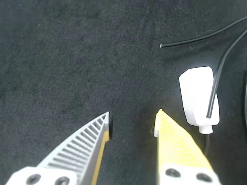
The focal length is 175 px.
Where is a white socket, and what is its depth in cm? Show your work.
Position in the image: (197, 96)
Endpoints: (194, 68), (205, 134)
Apparent size = √((205 − 194)² + (134 − 68)²) = 67 px
Physical size ≈ 5.7 cm
Depth = focal length × physical size / apparent size = 175 × 5.7 / 67 = 14.9 cm
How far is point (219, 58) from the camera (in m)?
0.18
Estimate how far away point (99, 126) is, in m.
0.11
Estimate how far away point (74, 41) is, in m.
0.18
